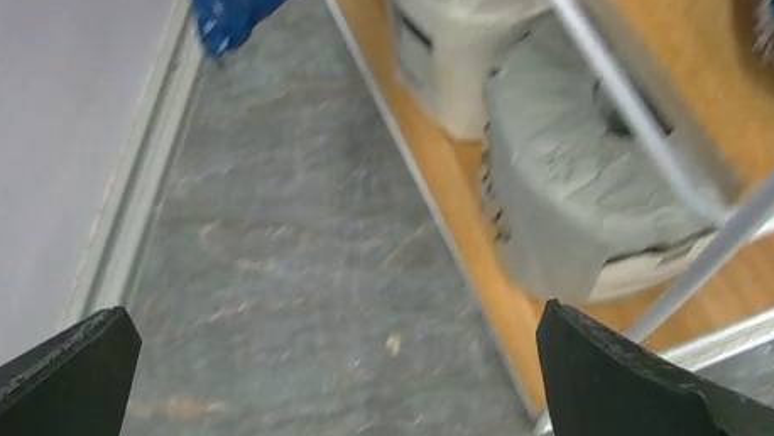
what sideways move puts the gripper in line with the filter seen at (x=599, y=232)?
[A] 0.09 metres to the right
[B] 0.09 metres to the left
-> A
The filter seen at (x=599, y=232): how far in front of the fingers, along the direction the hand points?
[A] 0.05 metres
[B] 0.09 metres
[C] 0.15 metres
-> B
